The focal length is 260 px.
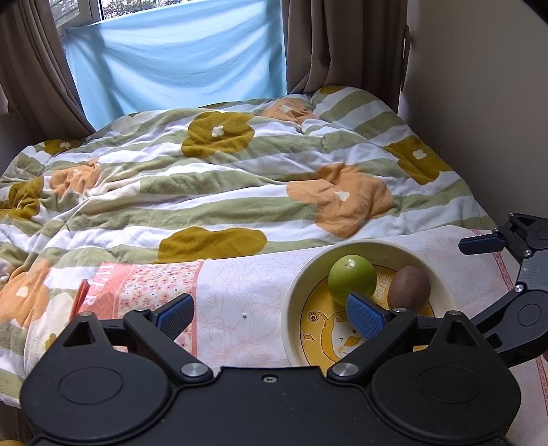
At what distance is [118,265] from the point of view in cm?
34.9

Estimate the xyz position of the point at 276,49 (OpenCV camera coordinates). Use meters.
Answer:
(0.030, -0.978, 1.063)

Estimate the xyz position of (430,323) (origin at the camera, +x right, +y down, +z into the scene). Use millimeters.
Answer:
(65, 35, 86)

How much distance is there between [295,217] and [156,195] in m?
0.400

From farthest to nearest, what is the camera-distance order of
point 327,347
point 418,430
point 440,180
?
1. point 440,180
2. point 327,347
3. point 418,430

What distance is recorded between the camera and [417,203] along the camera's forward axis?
61.6 cm

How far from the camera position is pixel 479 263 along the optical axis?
0.292m

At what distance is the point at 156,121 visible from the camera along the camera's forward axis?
2.925ft

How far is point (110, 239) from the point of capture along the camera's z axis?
0.608 meters

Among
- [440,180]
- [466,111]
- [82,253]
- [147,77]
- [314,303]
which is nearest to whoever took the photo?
[314,303]

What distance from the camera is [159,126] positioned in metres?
0.881

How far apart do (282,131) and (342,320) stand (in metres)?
0.654

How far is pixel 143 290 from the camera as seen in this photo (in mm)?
295

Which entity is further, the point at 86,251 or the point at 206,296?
the point at 86,251

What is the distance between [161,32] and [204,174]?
3.054ft

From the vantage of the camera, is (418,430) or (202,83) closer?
(418,430)

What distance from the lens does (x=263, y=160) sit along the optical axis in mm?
719

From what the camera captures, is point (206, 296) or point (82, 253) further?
point (82, 253)

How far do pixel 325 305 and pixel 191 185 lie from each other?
551 mm

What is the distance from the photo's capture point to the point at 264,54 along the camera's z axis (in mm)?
1083

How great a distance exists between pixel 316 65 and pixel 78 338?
1163mm

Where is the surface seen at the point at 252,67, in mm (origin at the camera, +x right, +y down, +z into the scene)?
(-97, -897, 1127)

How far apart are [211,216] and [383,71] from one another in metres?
1.142
